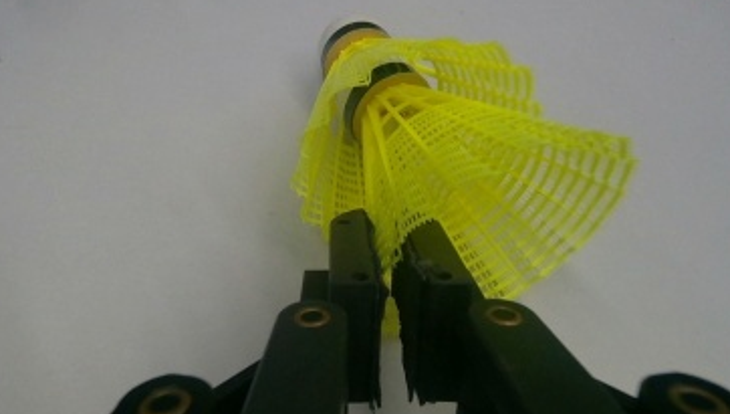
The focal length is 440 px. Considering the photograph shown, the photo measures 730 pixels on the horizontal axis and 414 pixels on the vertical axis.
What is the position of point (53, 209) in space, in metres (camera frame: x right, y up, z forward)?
(-0.084, -0.001, 0.114)

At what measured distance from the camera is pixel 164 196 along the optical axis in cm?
12.3

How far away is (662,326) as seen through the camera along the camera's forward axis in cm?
13.7

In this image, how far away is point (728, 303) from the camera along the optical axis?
14.8 centimetres

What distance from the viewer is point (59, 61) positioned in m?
0.14

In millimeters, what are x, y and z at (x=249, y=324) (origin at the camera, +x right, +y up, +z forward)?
(-29, -30, 109)

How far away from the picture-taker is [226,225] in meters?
0.12

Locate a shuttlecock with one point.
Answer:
[452, 166]

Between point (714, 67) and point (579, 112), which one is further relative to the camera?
point (714, 67)

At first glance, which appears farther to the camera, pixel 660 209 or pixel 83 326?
pixel 660 209

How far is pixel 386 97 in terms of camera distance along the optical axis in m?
0.10

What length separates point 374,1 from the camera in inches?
8.00

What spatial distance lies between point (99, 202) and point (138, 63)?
0.06 m

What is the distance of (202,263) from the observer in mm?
115

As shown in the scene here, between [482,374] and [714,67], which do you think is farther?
[714,67]

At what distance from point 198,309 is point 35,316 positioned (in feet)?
0.12

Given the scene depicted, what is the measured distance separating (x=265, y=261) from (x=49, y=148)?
0.07 m

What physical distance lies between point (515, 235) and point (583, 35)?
15.2 centimetres
